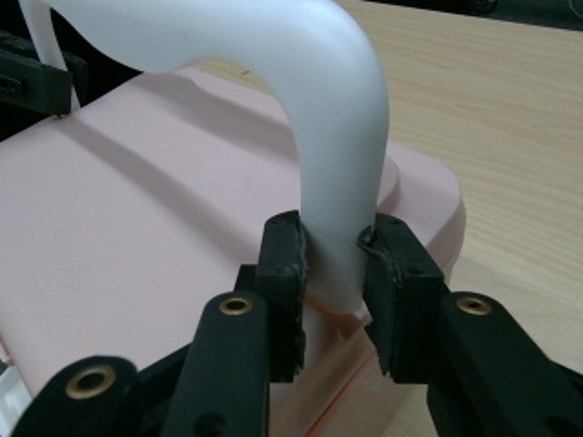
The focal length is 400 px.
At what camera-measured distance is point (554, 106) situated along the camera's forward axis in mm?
362

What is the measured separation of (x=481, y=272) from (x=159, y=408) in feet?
0.867

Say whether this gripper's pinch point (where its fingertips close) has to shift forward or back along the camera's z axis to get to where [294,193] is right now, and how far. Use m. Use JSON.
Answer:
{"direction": "forward", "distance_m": 0.050}

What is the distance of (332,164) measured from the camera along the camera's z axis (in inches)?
3.33

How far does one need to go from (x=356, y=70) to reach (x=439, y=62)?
424mm

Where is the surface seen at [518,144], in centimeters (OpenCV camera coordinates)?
(19.9, -6.5, 34.2)

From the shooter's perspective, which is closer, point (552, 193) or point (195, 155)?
point (195, 155)

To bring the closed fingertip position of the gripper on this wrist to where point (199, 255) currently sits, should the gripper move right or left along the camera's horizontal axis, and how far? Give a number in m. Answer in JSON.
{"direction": "left", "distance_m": 0.042}

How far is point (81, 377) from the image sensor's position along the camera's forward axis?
0.189ft

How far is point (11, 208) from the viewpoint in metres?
0.173

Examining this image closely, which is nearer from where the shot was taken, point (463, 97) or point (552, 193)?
point (552, 193)

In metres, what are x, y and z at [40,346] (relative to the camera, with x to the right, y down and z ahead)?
(-0.070, 0.036, 0.111)

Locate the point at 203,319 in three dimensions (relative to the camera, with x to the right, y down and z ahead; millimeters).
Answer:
(-15, 17, 66)

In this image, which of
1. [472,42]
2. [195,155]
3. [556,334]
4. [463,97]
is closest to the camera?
[195,155]

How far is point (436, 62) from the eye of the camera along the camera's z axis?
44.3 cm

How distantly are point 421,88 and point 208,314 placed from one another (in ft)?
1.355

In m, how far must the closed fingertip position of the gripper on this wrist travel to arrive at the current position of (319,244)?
0.016

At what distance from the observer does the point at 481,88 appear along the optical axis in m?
0.399

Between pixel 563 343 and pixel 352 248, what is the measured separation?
0.218 m

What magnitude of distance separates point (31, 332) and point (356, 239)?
9.8 centimetres

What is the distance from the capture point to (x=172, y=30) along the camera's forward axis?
93 mm

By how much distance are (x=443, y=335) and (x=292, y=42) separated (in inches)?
2.38

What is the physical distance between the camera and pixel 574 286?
0.840 feet

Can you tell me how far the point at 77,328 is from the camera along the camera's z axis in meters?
0.115

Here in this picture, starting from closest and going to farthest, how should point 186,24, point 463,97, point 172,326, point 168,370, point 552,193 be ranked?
point 168,370 → point 186,24 → point 172,326 → point 552,193 → point 463,97

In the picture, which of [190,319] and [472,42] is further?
[472,42]

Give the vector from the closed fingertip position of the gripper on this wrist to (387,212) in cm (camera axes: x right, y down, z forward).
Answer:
(2.6, -0.9, 4.1)
